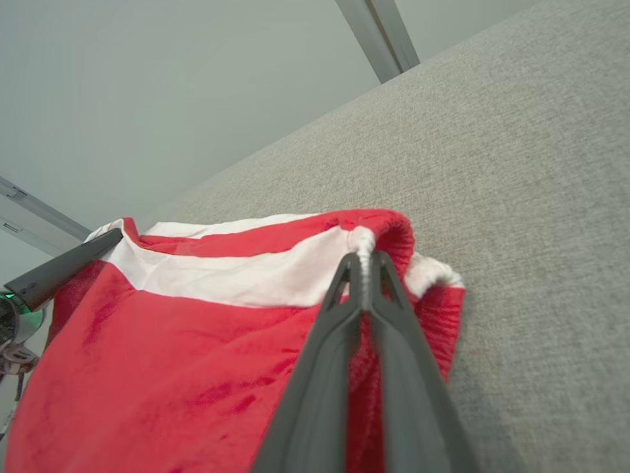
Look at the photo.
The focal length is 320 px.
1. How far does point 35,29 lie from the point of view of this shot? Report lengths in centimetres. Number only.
59.8
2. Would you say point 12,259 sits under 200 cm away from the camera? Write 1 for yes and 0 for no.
1
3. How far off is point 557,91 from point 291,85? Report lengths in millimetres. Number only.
519
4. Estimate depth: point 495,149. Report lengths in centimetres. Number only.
13.9
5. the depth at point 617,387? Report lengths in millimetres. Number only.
70
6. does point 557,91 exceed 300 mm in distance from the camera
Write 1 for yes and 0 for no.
0
